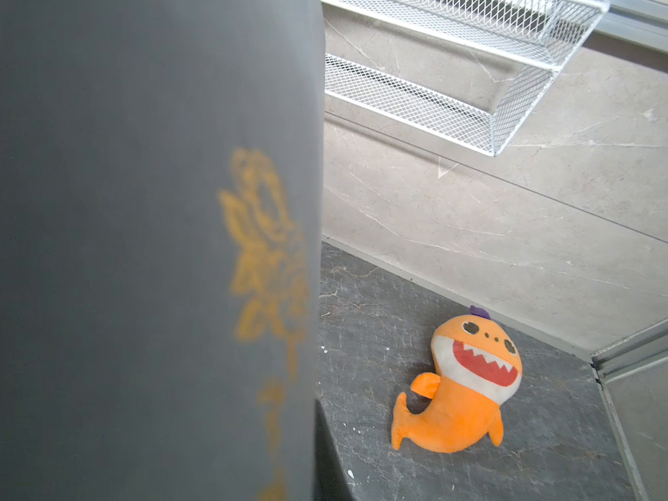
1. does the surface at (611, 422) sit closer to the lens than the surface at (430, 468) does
No.
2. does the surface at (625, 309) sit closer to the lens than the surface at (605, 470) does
No.
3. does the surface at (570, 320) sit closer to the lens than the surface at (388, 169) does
No.
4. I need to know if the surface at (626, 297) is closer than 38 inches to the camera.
Yes.
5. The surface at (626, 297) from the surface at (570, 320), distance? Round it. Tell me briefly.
Measured in 3D, the distance from the surface at (626, 297) to the surface at (570, 320) is 4 inches.
